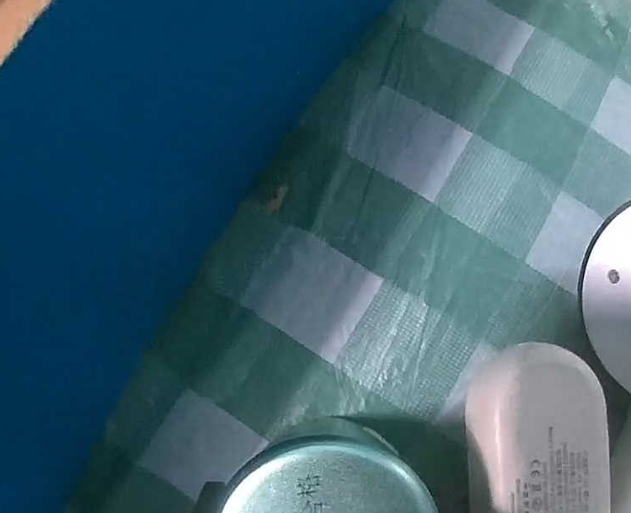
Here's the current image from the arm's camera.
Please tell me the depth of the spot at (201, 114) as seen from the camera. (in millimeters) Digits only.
114

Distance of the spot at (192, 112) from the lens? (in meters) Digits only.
0.110

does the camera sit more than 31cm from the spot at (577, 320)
no

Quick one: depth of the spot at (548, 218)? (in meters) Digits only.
0.156

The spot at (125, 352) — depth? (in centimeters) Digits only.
14.1

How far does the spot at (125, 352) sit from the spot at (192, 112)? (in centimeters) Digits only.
7.2

